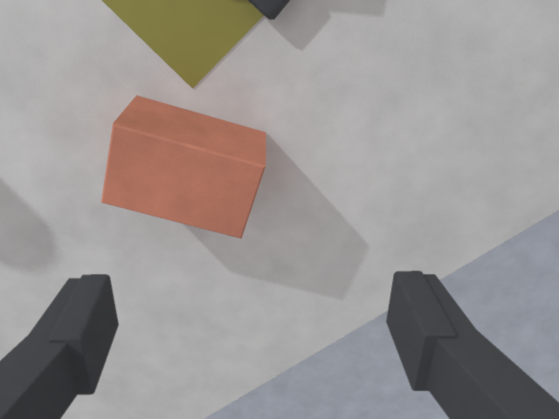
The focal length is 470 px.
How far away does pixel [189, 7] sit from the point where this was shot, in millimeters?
Roughly 290 millimeters from the viewpoint.
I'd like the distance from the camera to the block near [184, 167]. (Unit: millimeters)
Depth: 279 millimeters.
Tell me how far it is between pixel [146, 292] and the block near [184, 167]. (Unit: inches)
The distance is about 6.5 inches.
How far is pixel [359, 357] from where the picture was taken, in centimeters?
I'd estimate 140.8 centimeters.
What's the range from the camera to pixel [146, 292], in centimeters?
About 40.1 centimeters.
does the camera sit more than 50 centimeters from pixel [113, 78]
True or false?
False
